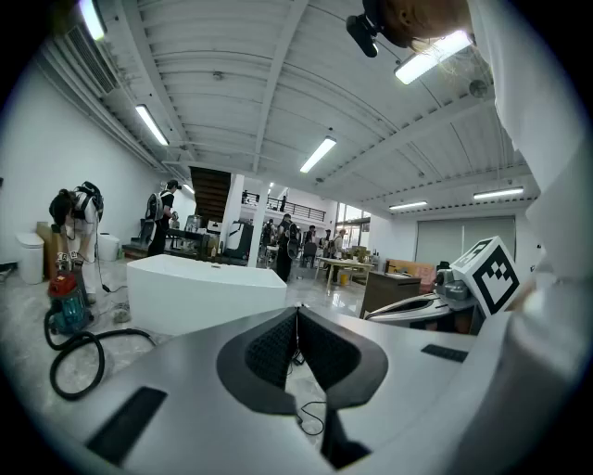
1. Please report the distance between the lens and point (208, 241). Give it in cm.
314
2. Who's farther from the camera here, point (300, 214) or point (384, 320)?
point (300, 214)
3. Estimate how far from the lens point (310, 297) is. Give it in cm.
265
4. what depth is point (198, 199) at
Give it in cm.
431
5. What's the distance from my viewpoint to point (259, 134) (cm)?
206
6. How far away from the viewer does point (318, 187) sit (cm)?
413
